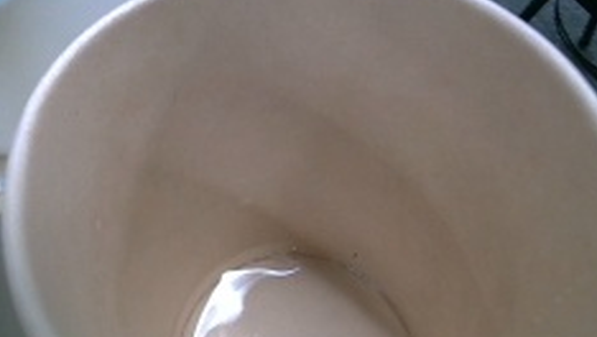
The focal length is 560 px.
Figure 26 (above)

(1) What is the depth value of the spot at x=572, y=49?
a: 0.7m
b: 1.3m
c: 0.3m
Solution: b
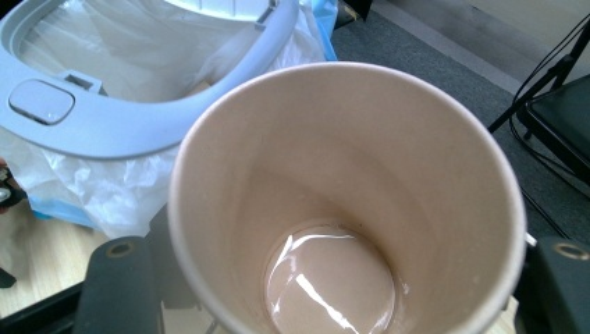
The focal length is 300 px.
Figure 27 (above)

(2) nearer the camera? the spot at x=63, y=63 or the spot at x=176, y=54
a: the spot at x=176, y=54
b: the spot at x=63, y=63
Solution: b
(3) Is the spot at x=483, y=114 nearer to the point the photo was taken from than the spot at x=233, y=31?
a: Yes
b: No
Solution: b
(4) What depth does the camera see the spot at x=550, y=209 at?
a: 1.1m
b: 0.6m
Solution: a
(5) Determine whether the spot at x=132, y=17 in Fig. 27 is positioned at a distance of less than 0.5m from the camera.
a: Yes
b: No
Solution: a
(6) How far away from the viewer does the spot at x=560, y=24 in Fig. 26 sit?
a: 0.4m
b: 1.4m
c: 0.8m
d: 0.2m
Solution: b
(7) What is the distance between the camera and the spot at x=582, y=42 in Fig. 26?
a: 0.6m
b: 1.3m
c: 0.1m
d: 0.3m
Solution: b
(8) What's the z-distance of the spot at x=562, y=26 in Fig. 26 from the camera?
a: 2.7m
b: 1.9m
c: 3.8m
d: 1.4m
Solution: d
